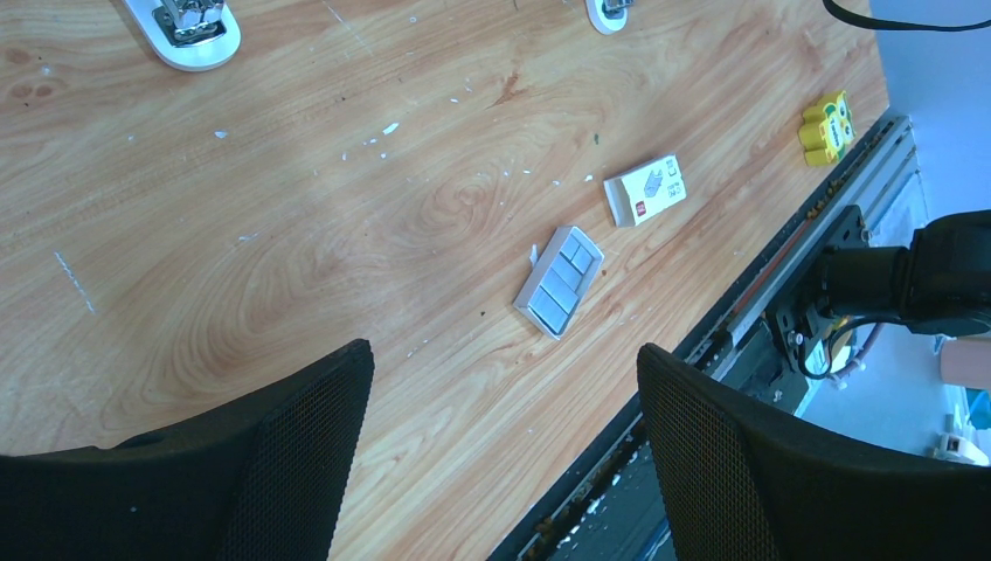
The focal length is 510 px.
* **the small white staple box near <645, 189>_width:** 0.031 m
